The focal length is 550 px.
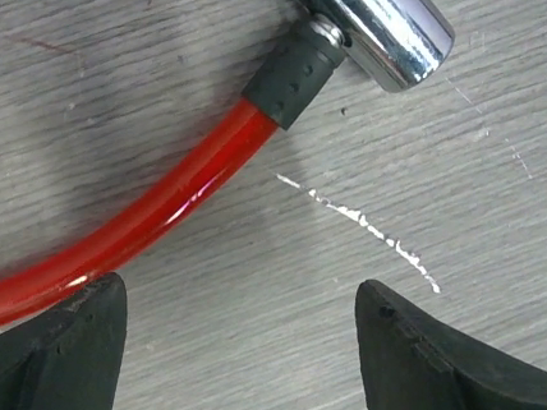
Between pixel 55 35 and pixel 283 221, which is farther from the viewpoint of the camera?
pixel 283 221

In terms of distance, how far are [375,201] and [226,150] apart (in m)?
0.06

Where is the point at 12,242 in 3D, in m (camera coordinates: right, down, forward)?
(-0.079, 0.011, 0.162)

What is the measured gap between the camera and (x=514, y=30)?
6.98 inches

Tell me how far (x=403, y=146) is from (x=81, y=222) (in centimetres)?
10.5

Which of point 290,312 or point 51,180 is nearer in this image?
point 51,180

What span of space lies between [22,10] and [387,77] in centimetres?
9.9

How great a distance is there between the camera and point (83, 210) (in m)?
0.16

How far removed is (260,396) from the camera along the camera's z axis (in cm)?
20.5

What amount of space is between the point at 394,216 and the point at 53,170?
0.365 feet

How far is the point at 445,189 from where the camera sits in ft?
0.63

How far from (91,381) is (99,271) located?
5.4 centimetres

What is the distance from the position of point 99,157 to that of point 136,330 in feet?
0.20

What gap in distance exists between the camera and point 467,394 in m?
0.07

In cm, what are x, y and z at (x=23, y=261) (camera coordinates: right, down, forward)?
(-7.7, 1.7, 16.5)

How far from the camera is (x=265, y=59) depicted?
0.529ft

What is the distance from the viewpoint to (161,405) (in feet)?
0.64

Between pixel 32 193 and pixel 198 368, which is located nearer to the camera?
pixel 32 193

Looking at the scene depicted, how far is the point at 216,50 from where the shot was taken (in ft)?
0.52

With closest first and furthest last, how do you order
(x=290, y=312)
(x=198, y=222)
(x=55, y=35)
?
(x=55, y=35) → (x=198, y=222) → (x=290, y=312)

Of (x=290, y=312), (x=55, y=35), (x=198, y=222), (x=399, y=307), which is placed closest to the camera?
(x=399, y=307)

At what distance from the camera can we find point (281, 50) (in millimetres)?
149

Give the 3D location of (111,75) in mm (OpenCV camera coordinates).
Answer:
(-45, -36, 153)
